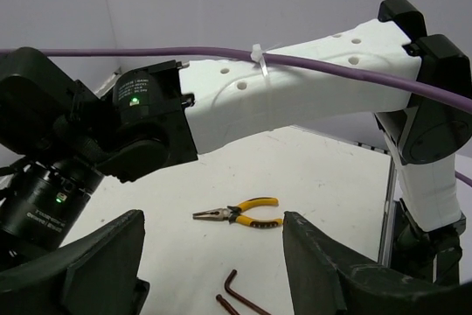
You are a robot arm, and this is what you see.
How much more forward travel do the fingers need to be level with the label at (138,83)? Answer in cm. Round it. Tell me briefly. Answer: Still 15 cm.
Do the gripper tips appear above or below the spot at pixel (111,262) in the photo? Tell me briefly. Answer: In the photo, the gripper tips are above the spot at pixel (111,262).
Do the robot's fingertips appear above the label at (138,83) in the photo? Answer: No.
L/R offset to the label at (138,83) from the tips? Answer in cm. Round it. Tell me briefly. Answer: My estimate is 6 cm left.
